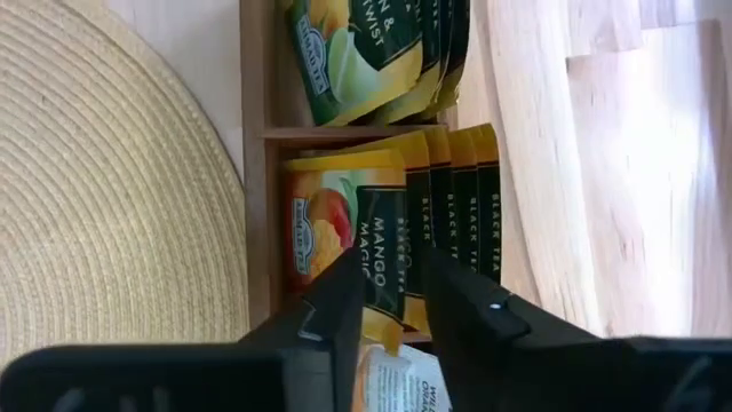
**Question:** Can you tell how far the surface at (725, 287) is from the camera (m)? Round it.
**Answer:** 0.20

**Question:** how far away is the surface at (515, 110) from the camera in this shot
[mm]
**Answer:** 190

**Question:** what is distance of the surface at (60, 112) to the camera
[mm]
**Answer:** 173

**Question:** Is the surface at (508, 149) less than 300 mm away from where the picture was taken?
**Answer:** Yes

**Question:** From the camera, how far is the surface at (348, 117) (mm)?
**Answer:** 150

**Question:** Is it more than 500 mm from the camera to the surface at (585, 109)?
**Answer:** No

